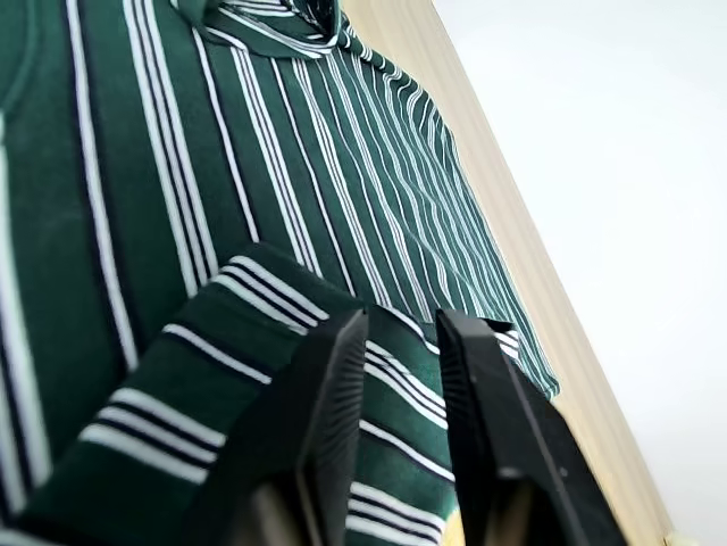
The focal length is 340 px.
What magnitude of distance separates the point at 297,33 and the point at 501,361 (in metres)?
0.273

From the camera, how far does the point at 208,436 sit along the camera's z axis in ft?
0.332

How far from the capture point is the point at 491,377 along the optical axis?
68 mm

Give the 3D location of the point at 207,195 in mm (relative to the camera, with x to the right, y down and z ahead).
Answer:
(-67, -41, 145)

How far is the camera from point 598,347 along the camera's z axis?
60.4 cm

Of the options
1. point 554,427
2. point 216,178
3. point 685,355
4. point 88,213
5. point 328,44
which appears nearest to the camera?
point 554,427

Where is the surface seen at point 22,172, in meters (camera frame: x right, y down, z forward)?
(-0.103, -0.036, 0.101)

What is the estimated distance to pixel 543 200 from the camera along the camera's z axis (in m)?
0.640

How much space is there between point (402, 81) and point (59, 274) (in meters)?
0.376

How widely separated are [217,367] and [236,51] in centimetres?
17.9

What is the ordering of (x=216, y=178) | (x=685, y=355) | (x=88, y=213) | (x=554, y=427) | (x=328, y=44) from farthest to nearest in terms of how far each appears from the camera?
(x=685, y=355) → (x=328, y=44) → (x=216, y=178) → (x=88, y=213) → (x=554, y=427)

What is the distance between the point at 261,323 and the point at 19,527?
0.252 feet

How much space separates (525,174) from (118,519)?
733 millimetres

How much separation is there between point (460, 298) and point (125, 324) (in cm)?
23.5

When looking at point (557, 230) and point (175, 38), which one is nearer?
point (175, 38)

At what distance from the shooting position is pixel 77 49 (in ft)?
0.413

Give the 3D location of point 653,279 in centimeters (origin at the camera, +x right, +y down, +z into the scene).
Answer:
(46.4, -2.1, 55.6)

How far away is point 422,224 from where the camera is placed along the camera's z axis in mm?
290

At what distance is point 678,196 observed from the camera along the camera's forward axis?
53.2 cm

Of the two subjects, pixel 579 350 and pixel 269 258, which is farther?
pixel 579 350

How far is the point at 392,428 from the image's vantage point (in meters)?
0.144

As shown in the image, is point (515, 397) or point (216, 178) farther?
point (216, 178)

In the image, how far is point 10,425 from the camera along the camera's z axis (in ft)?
0.261
